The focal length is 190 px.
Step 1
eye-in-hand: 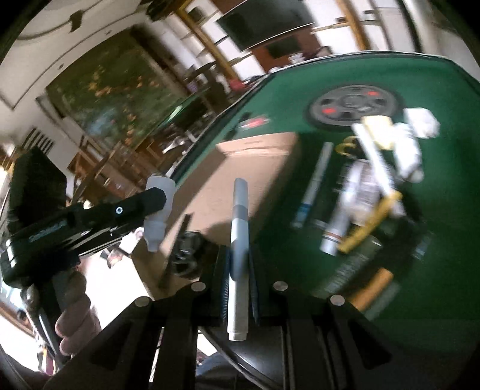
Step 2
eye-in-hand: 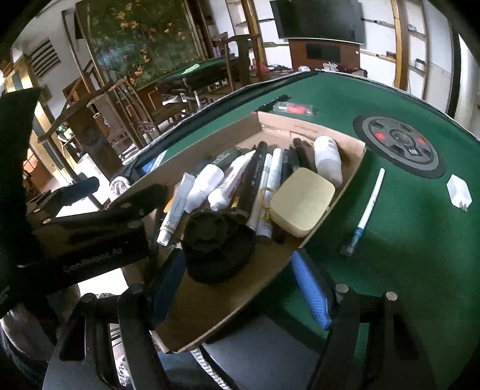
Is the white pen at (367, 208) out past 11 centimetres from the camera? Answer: Yes.
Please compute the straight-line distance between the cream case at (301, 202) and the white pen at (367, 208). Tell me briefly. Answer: ~9.5 centimetres
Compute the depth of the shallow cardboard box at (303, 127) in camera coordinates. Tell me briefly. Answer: Roughly 26.1 centimetres from the viewpoint.
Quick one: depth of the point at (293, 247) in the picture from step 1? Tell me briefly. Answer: Close to 19.4 centimetres.
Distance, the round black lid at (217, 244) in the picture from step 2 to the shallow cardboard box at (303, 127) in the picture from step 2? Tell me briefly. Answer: That's roughly 22.3 centimetres.
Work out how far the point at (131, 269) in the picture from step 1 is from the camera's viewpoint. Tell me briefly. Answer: The point at (131, 269) in the picture from step 1 sits about 178.7 centimetres away.
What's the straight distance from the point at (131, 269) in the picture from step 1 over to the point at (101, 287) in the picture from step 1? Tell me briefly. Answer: The distance is about 102.7 centimetres.
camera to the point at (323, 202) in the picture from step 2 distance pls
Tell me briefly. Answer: Looks like 15.2 centimetres.
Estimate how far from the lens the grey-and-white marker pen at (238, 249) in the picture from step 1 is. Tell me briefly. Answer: Approximately 12.2 centimetres.
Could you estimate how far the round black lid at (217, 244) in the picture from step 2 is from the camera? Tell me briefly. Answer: Roughly 14.7 centimetres from the viewpoint.
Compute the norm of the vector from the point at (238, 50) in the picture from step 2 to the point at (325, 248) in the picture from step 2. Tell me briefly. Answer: roughly 156.0 centimetres
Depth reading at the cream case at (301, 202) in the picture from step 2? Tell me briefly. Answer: Its depth is about 15.3 centimetres.
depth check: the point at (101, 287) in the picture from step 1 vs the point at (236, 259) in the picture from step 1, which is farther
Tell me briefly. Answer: That would be the point at (101, 287) in the picture from step 1.
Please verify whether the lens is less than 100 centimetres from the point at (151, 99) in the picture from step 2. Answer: No.
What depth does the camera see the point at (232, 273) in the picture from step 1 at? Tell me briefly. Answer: It's about 11.1 centimetres away.
